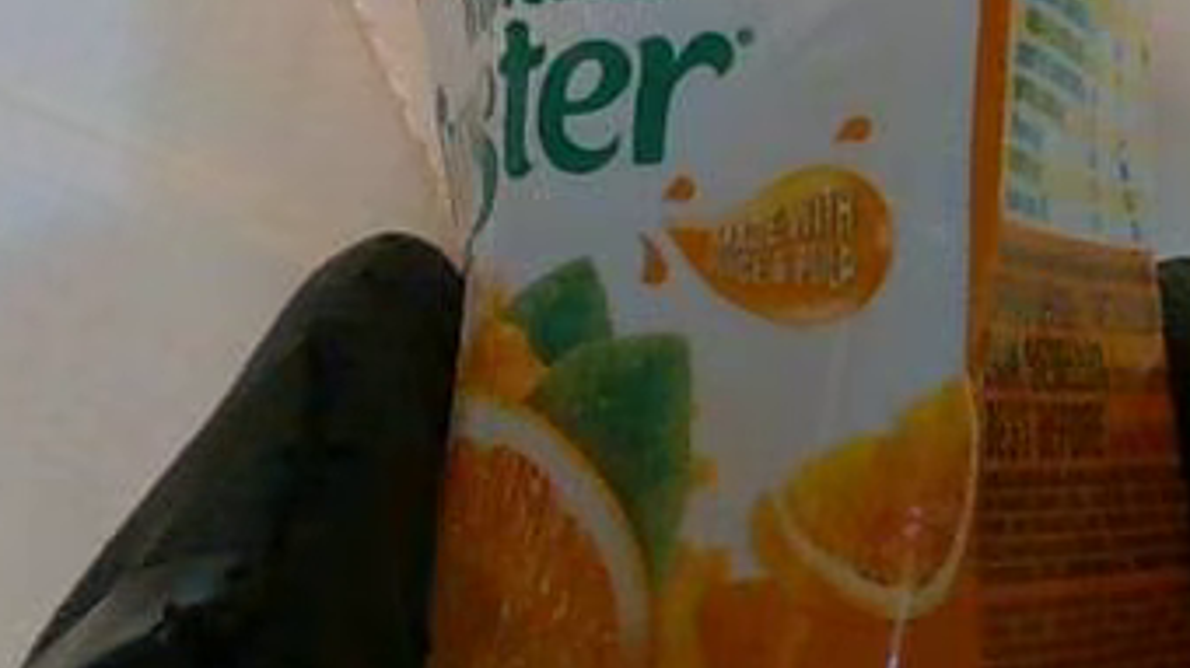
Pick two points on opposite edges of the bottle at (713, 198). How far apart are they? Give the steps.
Physical size ≈ 4.0 cm
Edge pixels: (456, 202), (1142, 193)
Size in the image = √((1142 - 456)² + (202 - 193)²) = 686 px
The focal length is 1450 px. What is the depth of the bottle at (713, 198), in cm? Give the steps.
Depth = focal length · physical size / size in the image = 1450 · 4.0 / 686 = 8.5 cm
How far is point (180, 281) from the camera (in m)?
0.113
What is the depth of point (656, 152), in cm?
7.7
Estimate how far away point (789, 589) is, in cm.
7.0
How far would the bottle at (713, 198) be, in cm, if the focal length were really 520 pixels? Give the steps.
Depth = focal length · physical size / size in the image = 520 · 4.0 / 686 = 3.0 cm
